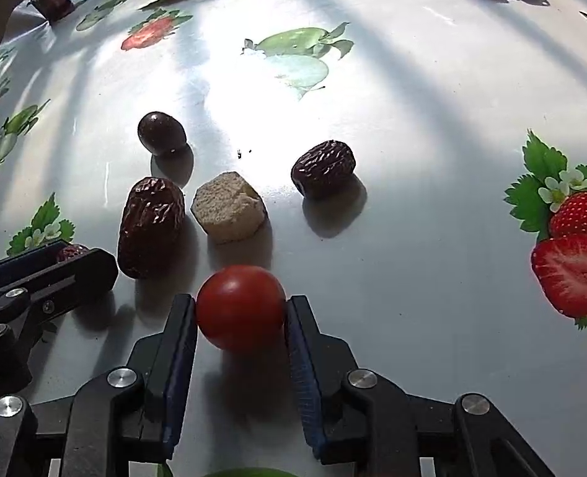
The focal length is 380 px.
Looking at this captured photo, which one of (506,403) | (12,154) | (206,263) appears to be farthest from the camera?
(12,154)

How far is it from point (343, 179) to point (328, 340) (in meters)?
0.072

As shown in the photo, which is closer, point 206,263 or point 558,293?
point 558,293

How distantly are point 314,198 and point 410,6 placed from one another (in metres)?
0.178

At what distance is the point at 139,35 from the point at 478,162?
1.036 ft

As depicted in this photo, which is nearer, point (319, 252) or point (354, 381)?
point (354, 381)

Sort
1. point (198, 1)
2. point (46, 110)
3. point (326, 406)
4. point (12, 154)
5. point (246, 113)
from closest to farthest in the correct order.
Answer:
point (326, 406)
point (246, 113)
point (12, 154)
point (46, 110)
point (198, 1)

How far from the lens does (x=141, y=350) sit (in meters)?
0.091

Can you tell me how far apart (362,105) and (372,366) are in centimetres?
12.5

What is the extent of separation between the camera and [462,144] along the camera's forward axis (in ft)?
0.507

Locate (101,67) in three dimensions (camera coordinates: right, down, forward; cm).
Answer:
(-16.9, -15.4, 28.5)

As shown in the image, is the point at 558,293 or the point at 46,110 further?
the point at 46,110

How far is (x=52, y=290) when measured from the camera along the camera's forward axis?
0.115 meters

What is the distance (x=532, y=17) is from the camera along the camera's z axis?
0.634 feet

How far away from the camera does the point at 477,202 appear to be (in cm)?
13.8

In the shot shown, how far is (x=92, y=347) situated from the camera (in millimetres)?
142

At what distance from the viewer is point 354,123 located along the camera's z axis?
0.575 feet

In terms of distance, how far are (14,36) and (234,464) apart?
0.755 metres

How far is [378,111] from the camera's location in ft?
0.576

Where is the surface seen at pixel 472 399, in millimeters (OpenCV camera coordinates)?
(42, 37, 75)

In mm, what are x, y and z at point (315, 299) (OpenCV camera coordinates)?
(8, 22, 135)

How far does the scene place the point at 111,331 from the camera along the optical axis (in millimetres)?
145
